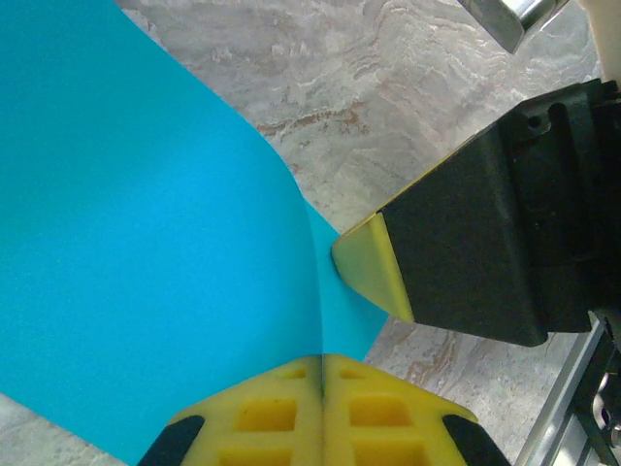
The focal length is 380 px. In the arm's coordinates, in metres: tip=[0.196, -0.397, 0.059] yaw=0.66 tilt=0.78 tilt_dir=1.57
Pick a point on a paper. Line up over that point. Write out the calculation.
Paper: pixel (165, 276)
Where the gripper would land: (257, 352)
Error right in the image: about -0.031 m
Error up in the image: about 0.025 m
Image right, in the arm's axes = (cos(yaw), sin(yaw)) = (cos(0.66), sin(0.66)) = (0.790, 0.613)
Image up, in the arm's axes = (-sin(yaw), cos(yaw)) = (-0.613, 0.790)
Move = error right * image right + error up * image up = -0.031 * (0.790, 0.613) + 0.025 * (-0.613, 0.790) = (-0.040, 0.001) m
Target = tip + move = (0.196, -0.397) + (-0.040, 0.001) = (0.156, -0.396) m
Length of the move = sqrt((-0.040)^2 + 0.001^2) = 0.040 m
Lined up to begin with (within 0.02 m)? 0.040 >= 0.02, so no
